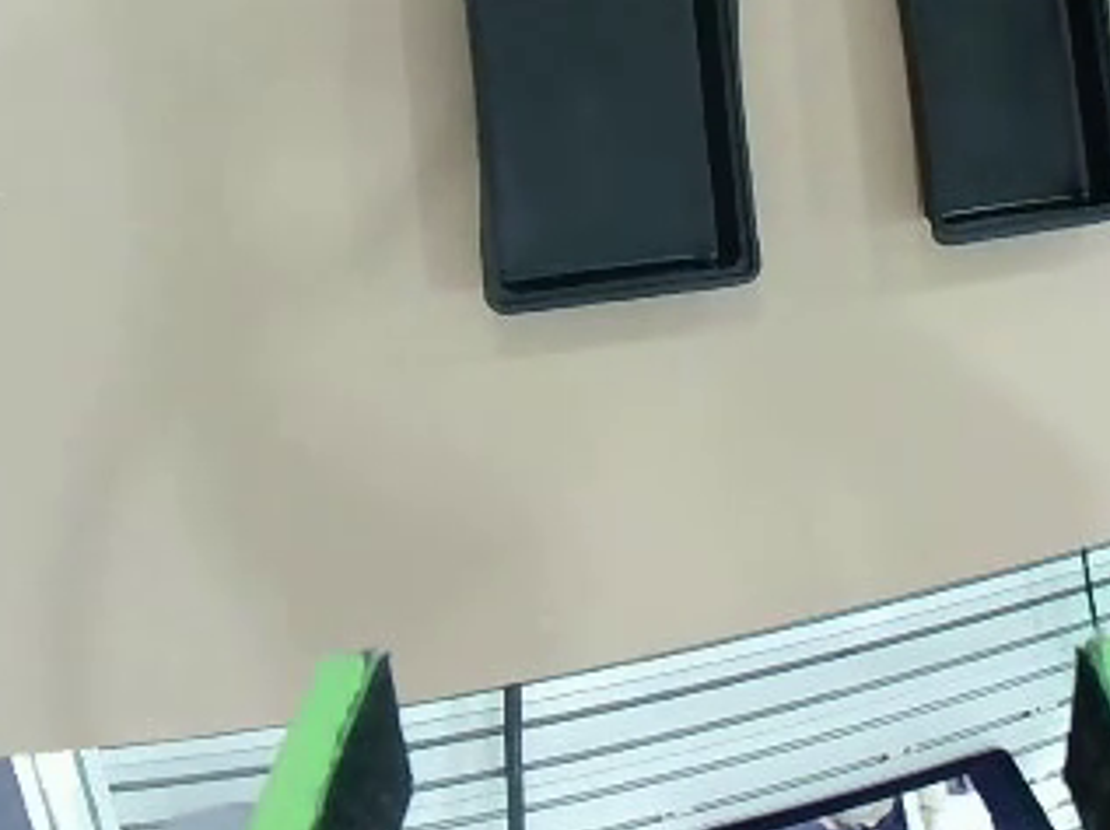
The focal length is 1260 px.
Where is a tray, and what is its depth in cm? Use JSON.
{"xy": [614, 162], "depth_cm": 62.9}
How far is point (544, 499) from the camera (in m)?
0.626
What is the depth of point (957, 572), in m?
0.715
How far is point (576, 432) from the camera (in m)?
0.630
